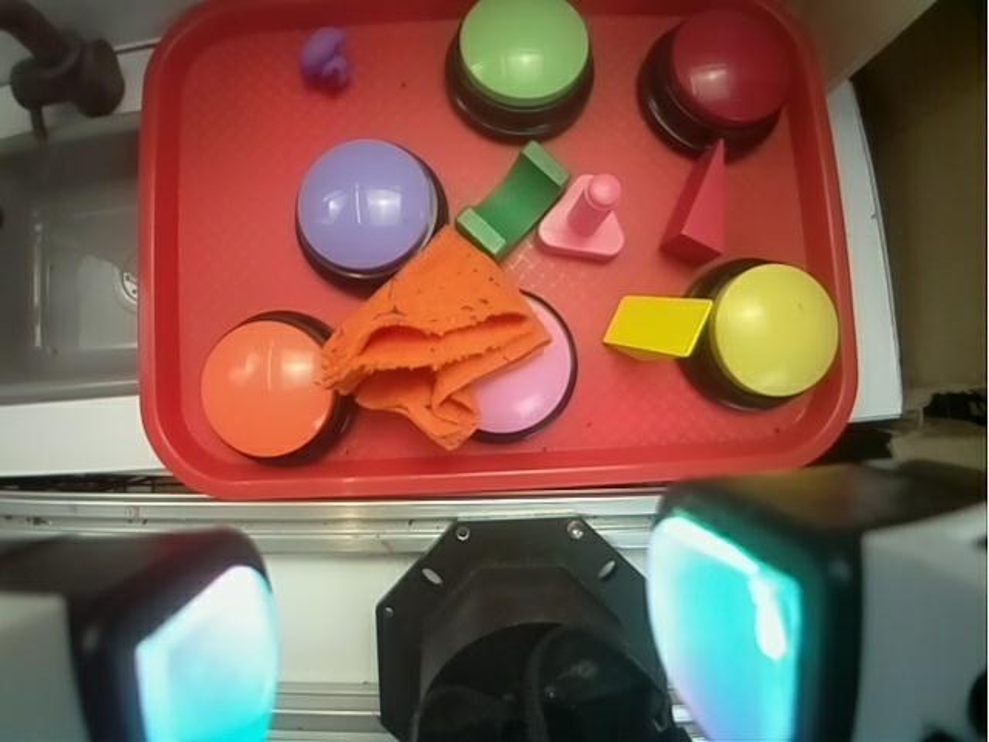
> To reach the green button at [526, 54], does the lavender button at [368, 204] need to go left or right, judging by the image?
right
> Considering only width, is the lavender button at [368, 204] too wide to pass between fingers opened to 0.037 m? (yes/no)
Yes.
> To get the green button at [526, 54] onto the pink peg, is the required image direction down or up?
down
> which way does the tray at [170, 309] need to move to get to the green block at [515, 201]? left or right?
right
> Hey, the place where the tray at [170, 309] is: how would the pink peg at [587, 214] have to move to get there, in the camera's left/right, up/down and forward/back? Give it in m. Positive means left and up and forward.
(0.237, -0.045, 0.030)
